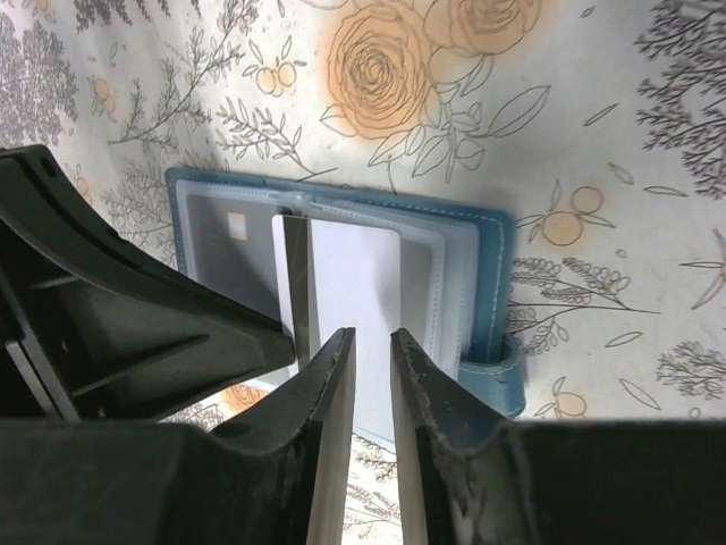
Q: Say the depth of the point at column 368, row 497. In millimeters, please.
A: 230 mm.
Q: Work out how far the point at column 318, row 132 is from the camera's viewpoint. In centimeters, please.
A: 18 cm.
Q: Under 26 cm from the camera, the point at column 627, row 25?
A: Yes.
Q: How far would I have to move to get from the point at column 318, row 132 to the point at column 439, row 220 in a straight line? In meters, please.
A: 0.06 m.
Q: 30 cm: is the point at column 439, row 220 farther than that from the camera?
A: No.
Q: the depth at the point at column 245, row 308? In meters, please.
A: 0.20 m.
